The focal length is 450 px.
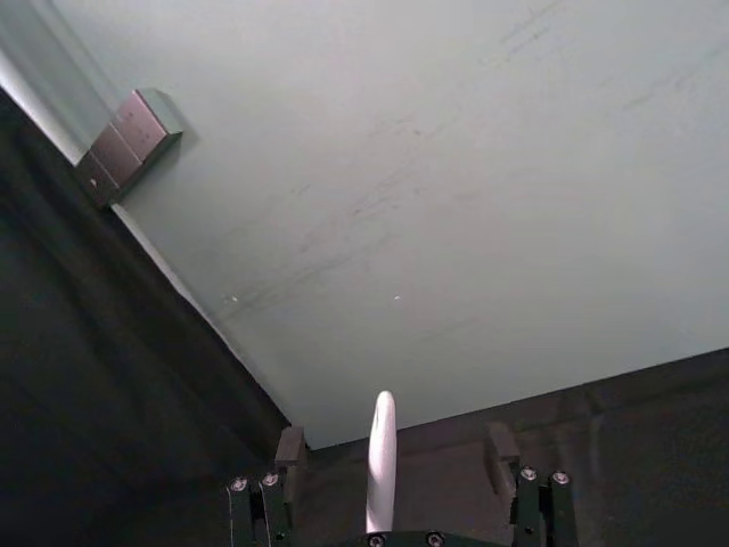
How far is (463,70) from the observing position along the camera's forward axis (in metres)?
0.582

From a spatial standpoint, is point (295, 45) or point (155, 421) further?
point (155, 421)

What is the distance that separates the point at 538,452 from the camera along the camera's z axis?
1.106ft

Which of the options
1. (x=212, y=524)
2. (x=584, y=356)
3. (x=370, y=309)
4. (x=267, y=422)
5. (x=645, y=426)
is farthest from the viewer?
(x=267, y=422)

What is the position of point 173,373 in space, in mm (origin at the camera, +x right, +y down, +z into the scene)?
(-394, 205, 926)

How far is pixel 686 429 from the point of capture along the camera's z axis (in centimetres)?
28.6

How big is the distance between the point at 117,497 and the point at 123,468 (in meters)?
0.050

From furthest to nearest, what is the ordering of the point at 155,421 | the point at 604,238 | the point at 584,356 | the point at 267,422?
the point at 267,422 > the point at 155,421 > the point at 584,356 > the point at 604,238

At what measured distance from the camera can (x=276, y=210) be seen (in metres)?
0.780

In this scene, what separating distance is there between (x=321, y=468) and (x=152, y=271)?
61.3 cm

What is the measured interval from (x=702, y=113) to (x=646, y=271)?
0.677 feet

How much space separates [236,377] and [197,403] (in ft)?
0.329

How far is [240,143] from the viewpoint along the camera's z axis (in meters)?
0.746

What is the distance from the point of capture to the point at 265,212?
31.08 inches

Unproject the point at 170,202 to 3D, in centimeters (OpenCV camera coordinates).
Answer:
(-37.2, -13.8, 85.9)

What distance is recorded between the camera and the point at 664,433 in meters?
0.292

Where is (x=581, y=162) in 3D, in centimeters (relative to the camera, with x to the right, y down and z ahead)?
(28.3, -14.5, 57.9)

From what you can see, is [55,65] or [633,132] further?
[55,65]

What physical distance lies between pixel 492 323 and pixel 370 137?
351 millimetres

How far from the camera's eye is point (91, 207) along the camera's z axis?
87.6cm

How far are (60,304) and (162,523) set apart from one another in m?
0.463

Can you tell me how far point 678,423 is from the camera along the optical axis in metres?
0.292

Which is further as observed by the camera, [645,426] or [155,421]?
[155,421]
